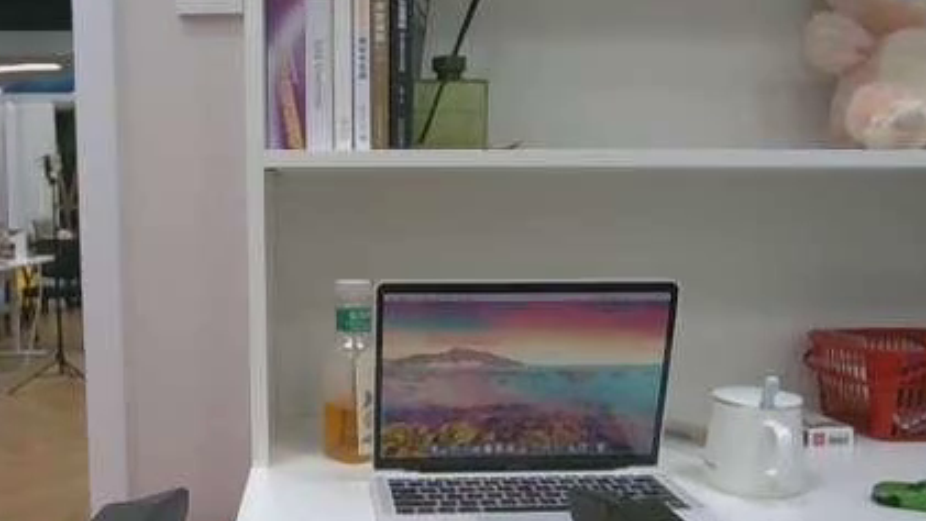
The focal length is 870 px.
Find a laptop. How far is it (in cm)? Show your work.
Pixel: (515, 416)
Opposite edges: (373, 422), (659, 418)
Size in pixels = √((659 - 373)² + (422 - 418)²) = 286 px
True size ≈ 29.5 cm
Distance from the camera = focal length × true size / size in pixels = 870 × 29.5 / 286 = 89.7 cm
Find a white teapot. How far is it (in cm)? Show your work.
Pixel: (757, 440)
Opposite edges: (755, 388), (755, 497)
Size in pixels = 497 - 388 = 109 px
True size ≈ 11.1 cm
Distance from the camera = focal length × true size / size in pixels = 870 × 11.1 / 109 = 88.6 cm
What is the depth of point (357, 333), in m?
0.965
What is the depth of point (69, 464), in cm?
352.9
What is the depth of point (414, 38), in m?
1.004
